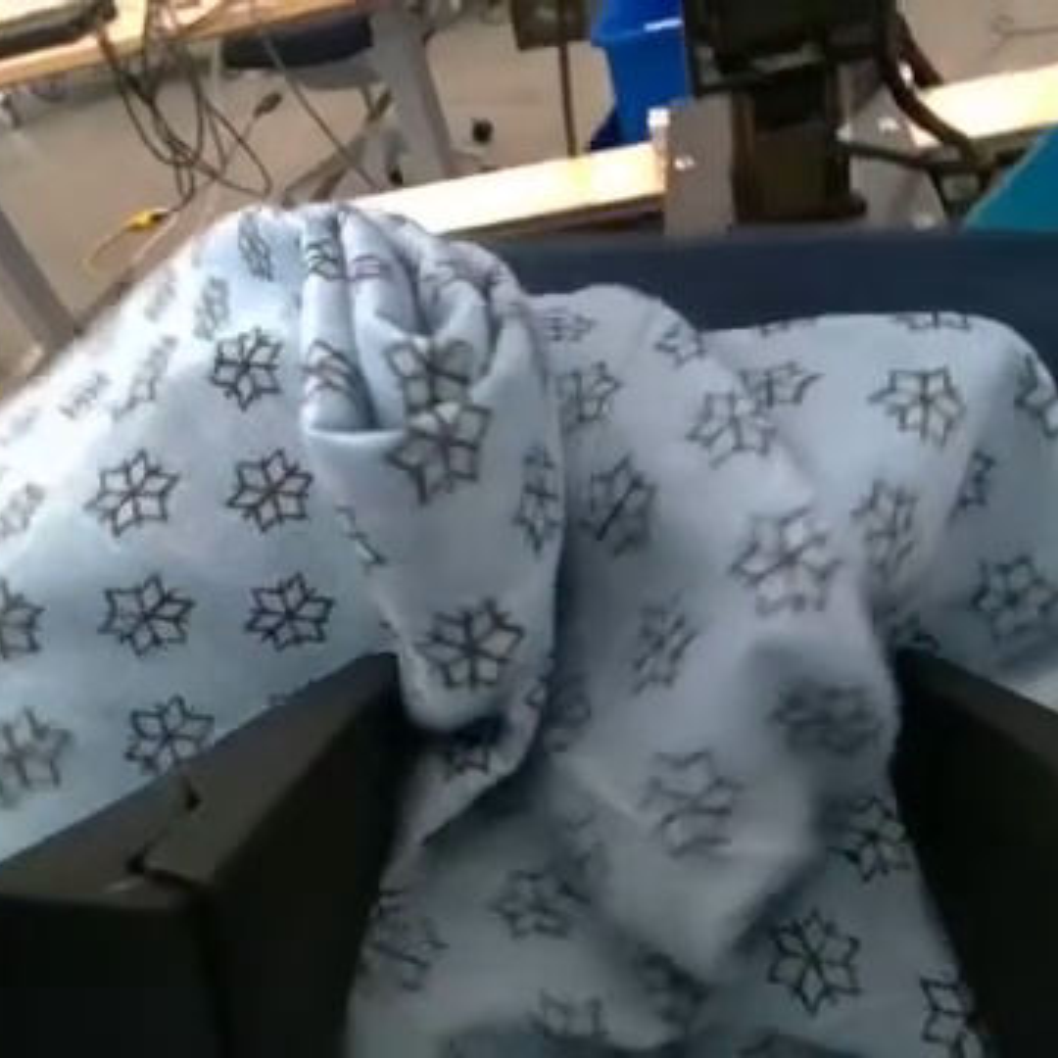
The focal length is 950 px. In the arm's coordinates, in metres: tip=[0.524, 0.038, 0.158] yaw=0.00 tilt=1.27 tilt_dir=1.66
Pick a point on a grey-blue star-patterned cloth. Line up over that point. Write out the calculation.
Grey-blue star-patterned cloth: pixel (574, 559)
Where the gripper would land: (639, 703)
Error right in the picture ≈ -0.002 m
Error up in the picture ≈ 0.003 m
Picture right, in the arm's axes = (cos(yaw), sin(yaw)) = (cos(0.00), sin(0.00)) = (1.000, 0.000)
Picture up, in the arm's axes = (-sin(yaw), cos(yaw)) = (0.000, 1.000)
Move = error right × picture right + error up × picture up = -0.002 × (1.000, 0.000) + 0.003 × (0.000, 1.000) = (-0.002, 0.003) m
New position = tip + move = (0.524, 0.038) + (-0.002, 0.003) = (0.522, 0.041) m
Distance to move = √((-0.002)² + 0.003²) = 0.004 m
Already lined up (within 0.02 m)? 0.004 < 0.02, so yes
